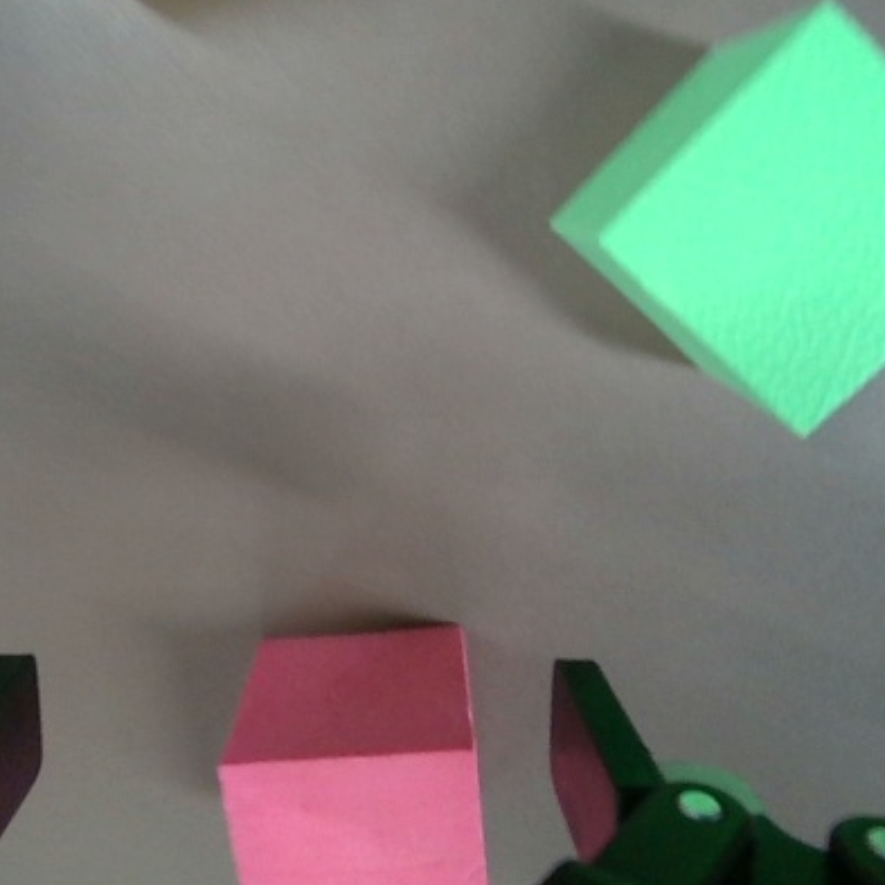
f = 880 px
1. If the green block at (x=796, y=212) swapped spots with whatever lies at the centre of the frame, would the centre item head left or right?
Right.
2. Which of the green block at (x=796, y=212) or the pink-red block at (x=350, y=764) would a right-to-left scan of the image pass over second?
The pink-red block.
